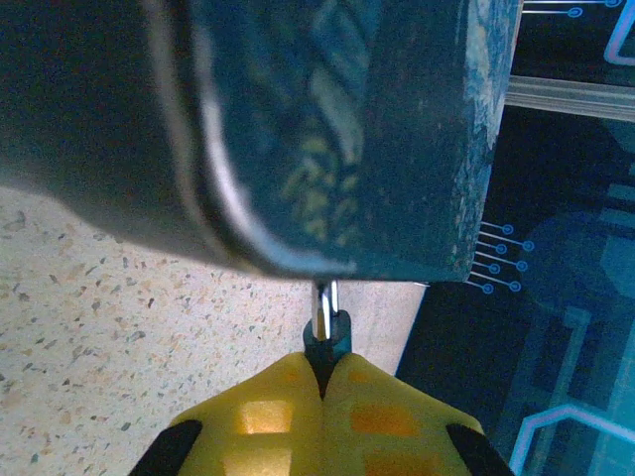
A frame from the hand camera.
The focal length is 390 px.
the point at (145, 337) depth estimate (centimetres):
13
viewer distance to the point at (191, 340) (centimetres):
16
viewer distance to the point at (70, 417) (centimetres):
12
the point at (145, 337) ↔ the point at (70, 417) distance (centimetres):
3
